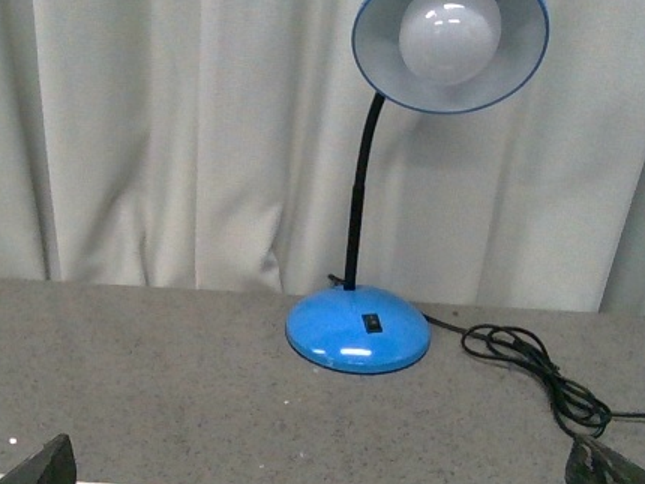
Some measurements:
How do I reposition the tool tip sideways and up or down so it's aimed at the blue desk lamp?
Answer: Right: 106 millimetres / up: 40 millimetres
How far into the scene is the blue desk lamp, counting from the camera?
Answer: 359 millimetres
